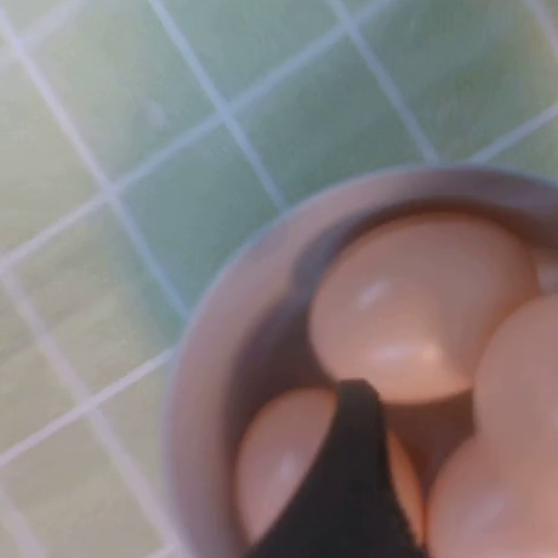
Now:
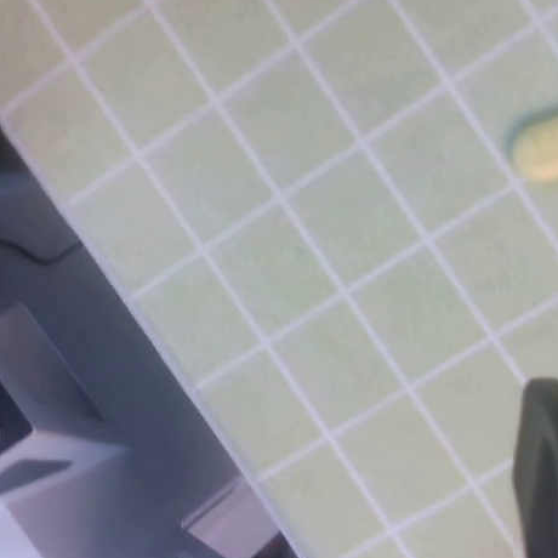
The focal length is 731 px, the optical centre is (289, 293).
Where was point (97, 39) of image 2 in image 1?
out of view
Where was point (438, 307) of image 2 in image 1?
out of view
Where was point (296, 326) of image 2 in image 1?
out of view
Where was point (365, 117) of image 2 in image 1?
out of view
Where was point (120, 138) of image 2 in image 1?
out of view
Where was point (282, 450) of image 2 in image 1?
out of view
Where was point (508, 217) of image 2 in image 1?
out of view
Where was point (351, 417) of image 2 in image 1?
out of view
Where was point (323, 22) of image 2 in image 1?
out of view
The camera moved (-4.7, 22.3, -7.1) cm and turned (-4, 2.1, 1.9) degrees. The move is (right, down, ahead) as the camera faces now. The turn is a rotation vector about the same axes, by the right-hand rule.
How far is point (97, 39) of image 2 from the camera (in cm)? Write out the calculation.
Same point in image 1: out of view, so can't triangulate
Estimated depth ≈ 31.0 cm
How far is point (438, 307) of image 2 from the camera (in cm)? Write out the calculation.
Same point in image 1: out of view, so can't triangulate
Estimated depth ≈ 30.0 cm
